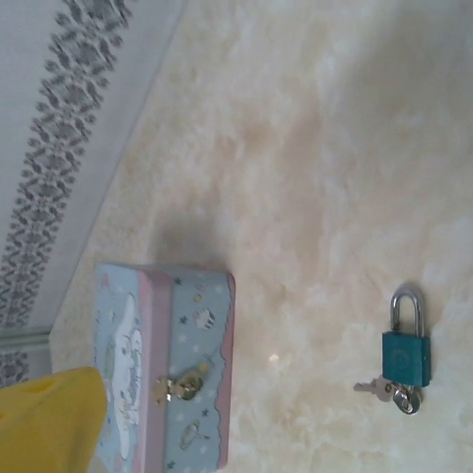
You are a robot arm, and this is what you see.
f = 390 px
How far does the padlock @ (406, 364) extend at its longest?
2.1 inches.
